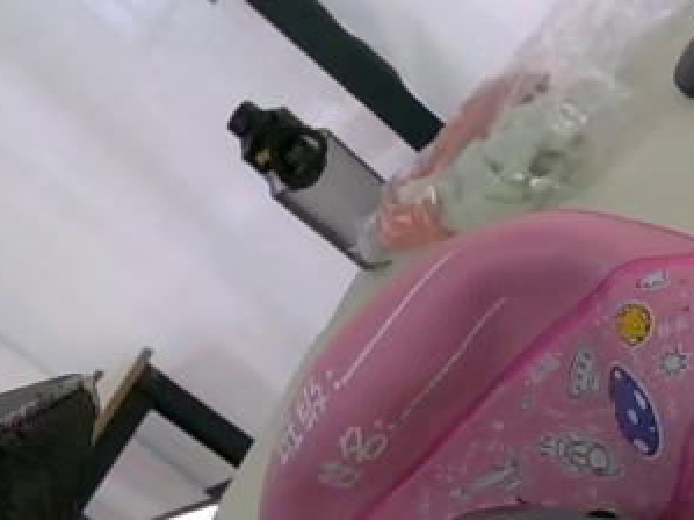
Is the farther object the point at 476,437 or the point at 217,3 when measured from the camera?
the point at 217,3

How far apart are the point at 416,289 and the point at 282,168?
24.35 inches

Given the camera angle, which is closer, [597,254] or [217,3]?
[597,254]

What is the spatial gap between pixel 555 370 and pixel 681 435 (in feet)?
0.12

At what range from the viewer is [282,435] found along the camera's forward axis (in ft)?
0.96

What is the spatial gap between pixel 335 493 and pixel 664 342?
0.12 m

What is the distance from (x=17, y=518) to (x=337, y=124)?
106.5cm

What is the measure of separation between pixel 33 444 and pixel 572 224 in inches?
7.04

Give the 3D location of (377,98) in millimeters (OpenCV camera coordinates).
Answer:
(32, -175, 1032)

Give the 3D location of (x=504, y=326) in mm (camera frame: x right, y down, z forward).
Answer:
(42, 18, 246)

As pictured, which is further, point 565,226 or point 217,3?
point 217,3

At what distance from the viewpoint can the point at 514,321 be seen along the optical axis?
9.57 inches

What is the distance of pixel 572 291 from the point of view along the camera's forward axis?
0.755 feet

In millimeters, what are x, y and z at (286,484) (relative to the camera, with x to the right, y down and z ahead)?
(-19, 72, 288)

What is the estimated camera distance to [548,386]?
0.772 ft

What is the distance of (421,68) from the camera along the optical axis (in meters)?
1.00

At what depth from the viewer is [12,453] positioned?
75 millimetres

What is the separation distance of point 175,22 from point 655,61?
2.138 feet

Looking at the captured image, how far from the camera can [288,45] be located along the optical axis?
3.537ft

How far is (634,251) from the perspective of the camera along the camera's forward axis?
22.4 cm

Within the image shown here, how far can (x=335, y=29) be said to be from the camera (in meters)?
1.01
